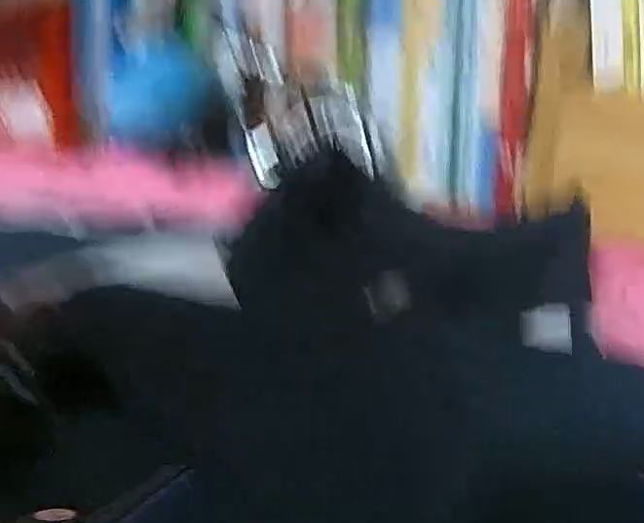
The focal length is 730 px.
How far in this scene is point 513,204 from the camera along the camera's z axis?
431 mm

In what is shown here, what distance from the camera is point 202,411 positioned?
27.2cm

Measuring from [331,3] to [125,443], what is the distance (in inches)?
13.19

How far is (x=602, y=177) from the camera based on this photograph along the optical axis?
0.385 metres

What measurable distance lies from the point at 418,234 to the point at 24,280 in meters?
0.210

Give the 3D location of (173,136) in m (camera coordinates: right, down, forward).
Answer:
(-0.105, -0.087, 0.505)

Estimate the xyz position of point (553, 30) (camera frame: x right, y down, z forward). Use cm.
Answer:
(13.2, -13.7, 40.0)

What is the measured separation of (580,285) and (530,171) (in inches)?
4.67

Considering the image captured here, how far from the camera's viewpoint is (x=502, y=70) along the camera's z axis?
1.359ft

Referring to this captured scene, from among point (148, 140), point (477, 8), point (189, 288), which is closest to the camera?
point (189, 288)

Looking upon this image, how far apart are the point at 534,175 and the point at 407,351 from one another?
0.168 metres

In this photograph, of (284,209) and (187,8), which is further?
(187,8)

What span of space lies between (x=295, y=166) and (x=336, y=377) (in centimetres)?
14.9

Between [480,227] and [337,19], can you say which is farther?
[337,19]

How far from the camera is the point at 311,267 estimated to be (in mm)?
363

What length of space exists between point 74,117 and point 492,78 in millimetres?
332

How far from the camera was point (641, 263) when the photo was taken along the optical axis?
0.381 meters

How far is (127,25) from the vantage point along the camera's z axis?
0.518 metres

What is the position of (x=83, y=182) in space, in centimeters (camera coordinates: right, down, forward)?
(-18.2, -6.1, 53.7)

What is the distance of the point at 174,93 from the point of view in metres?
0.491

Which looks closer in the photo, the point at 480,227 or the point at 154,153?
the point at 480,227

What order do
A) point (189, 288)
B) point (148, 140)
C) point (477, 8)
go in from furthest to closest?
1. point (148, 140)
2. point (477, 8)
3. point (189, 288)

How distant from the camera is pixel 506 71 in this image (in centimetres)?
41.2
